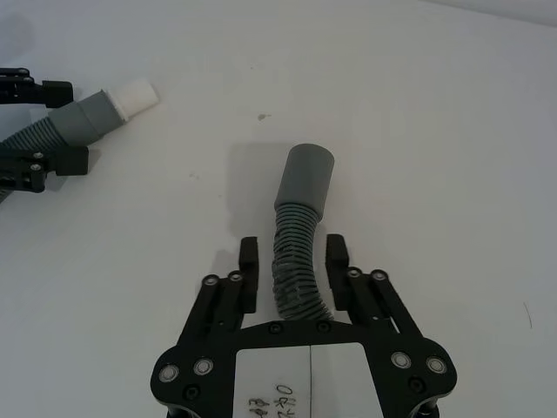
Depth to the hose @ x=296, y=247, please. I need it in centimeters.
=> 15.8 centimeters.
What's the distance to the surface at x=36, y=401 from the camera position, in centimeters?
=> 16.7 centimeters.
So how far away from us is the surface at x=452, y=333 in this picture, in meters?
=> 0.171 meters.
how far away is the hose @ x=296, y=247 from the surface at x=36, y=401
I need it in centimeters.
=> 15.0 centimeters.
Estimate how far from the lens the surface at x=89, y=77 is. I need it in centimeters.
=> 24.1 centimeters.
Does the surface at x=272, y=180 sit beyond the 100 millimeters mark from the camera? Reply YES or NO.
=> YES.
